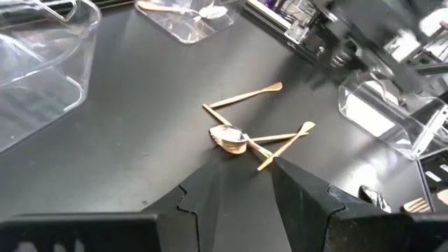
Question: Question for the scene: gripper goes 10 in ahead in its facing direction — is the gold spoon located at (274,87) still beyond it? Reply YES or NO.
Answer: YES

Question: What is the lateral distance, with direction, from the gripper tips to the gold spoon located at (274,87)? (in inches) Positive means right.
Answer: +4

